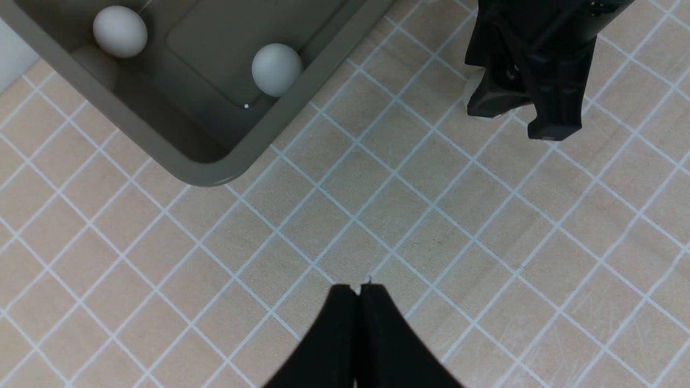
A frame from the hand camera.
Depth to the box at (x=204, y=174), please. A rough figure will do.
Answer:
30cm
From where this photo was taken, how far away is the spot at (x=377, y=130)? A rough figure will do.
Answer:
39cm
The spot at (x=247, y=17): more than 21cm from the lens or not?
Answer:
Yes
What's the camera depth reading for the spot at (x=503, y=130)? A rough figure will do.
Answer:
38cm
